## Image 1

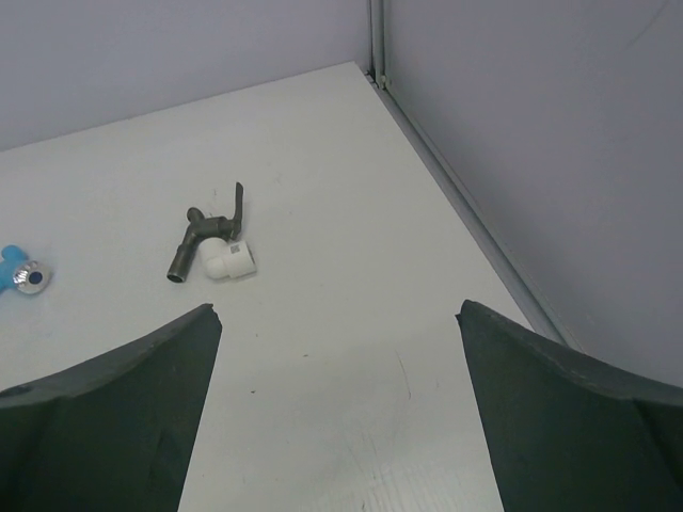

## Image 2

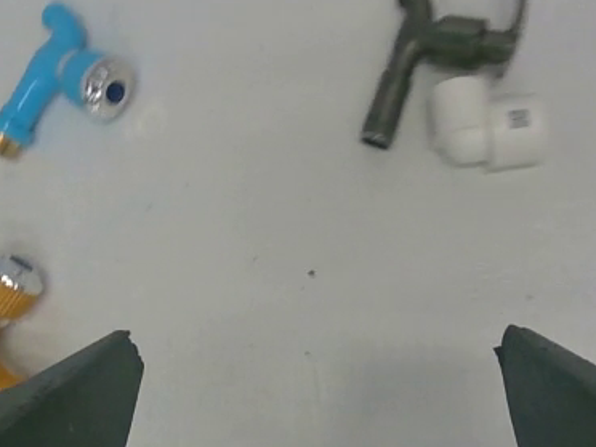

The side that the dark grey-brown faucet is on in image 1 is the left.
